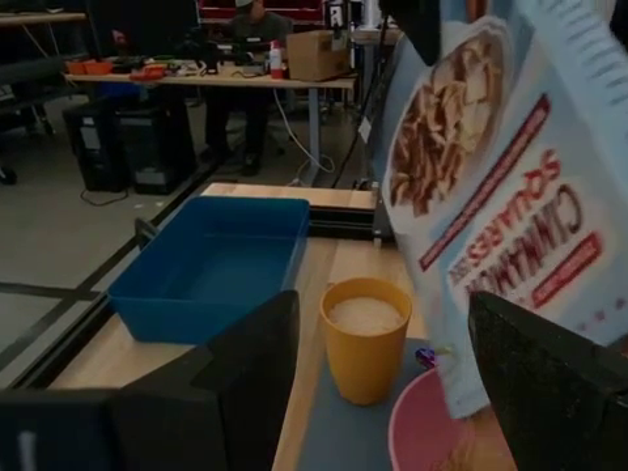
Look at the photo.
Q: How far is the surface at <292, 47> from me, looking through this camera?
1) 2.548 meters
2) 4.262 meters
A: 1
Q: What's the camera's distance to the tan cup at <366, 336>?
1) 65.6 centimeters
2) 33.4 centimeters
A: 2
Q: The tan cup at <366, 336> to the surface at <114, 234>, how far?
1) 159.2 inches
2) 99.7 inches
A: 2
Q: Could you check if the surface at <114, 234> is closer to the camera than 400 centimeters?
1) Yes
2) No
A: 1
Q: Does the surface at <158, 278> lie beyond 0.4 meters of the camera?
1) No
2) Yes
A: 2
